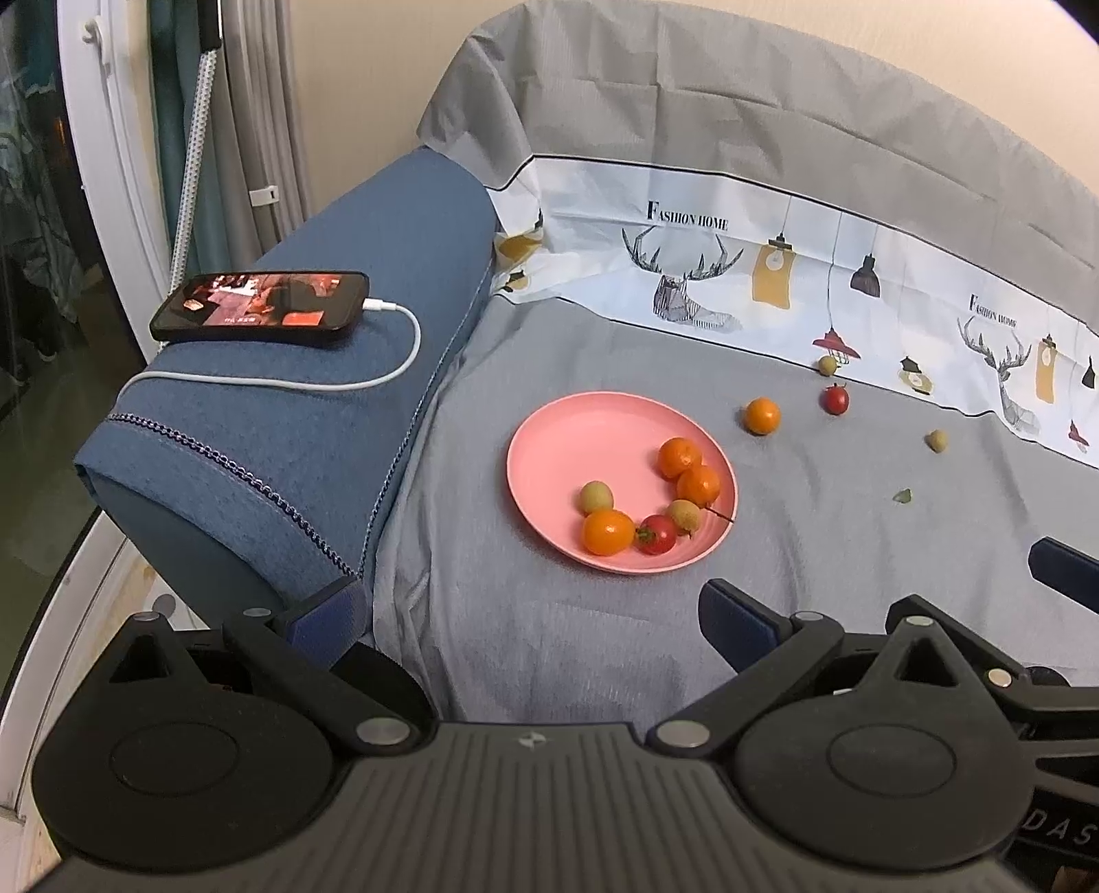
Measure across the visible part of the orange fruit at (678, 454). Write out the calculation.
True size ≈ 4.0 cm
Opposite edges: (657, 467), (695, 445)
Size in pixels = sqrt((695 - 657)^2 + (467 - 445)^2) = 44 px
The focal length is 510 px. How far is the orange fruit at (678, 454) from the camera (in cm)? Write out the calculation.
Depth = focal length * true size / size in pixels = 510 * 4.0 / 44 = 46.4 cm
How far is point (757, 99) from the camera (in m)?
0.545
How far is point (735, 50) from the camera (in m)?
0.515
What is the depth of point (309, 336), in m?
0.307
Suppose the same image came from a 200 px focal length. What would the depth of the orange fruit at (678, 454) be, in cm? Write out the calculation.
Depth = focal length * true size / size in pixels = 200 * 4.0 / 44 = 18.2 cm
